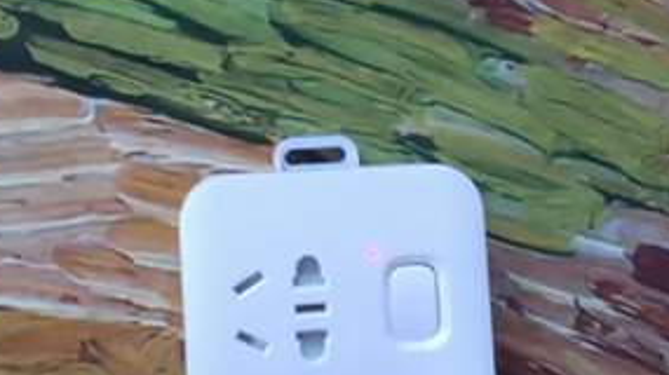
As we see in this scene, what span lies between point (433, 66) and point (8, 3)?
11.2 centimetres

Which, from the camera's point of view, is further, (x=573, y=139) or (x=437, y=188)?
(x=573, y=139)

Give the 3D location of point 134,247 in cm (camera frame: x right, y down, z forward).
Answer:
(-5.2, 1.6, 27.3)

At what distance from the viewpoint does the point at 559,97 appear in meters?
0.285

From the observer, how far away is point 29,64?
0.270 m

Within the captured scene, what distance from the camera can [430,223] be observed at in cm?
25.4

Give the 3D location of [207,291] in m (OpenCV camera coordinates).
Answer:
(-0.030, 0.025, 0.248)

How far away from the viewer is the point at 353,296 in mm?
251

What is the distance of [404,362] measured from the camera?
0.253m

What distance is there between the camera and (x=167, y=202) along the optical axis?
274 millimetres

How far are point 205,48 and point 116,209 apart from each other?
4.8 cm

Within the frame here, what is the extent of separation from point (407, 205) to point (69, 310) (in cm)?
9.2

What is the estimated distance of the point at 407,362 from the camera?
9.96 inches

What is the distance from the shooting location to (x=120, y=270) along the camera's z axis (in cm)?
27.3

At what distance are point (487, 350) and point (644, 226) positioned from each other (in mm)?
63

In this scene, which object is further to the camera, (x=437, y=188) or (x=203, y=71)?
(x=203, y=71)

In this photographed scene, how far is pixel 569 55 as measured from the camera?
28.6 centimetres

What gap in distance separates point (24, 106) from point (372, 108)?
9.1 centimetres

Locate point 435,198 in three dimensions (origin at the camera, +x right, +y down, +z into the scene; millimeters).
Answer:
(24, 2, 254)

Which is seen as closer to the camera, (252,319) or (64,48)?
(252,319)

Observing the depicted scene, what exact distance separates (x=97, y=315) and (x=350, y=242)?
71 mm
